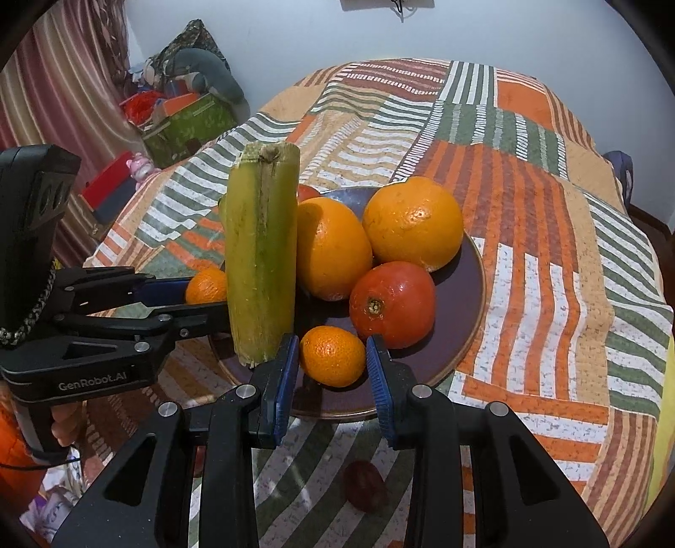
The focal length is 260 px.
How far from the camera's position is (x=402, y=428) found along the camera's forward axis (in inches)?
2.59

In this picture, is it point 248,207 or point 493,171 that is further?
point 493,171

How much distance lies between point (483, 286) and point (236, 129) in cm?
40.1

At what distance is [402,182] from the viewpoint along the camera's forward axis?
0.495 ft

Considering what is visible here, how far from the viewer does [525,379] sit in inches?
4.49

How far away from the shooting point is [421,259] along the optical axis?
0.467 feet

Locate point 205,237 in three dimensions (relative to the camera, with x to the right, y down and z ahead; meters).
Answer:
(-0.133, -0.045, 0.253)

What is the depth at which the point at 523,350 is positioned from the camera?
4.89 inches

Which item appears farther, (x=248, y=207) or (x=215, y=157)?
(x=215, y=157)

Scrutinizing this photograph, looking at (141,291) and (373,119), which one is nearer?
(141,291)

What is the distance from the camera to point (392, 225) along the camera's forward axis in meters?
0.142

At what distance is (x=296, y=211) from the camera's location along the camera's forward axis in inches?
4.47

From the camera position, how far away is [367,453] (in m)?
0.110

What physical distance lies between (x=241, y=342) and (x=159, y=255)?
18.4 cm

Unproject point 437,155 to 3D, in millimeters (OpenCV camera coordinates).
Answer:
(123, -142, 257)

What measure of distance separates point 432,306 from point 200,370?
0.496 feet

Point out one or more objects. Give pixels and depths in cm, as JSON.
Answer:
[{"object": "dark purple plate", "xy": [460, 312], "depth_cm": 13.6}, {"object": "small dark red fruit", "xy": [365, 485], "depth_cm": 9.0}]

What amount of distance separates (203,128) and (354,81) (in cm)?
120.2
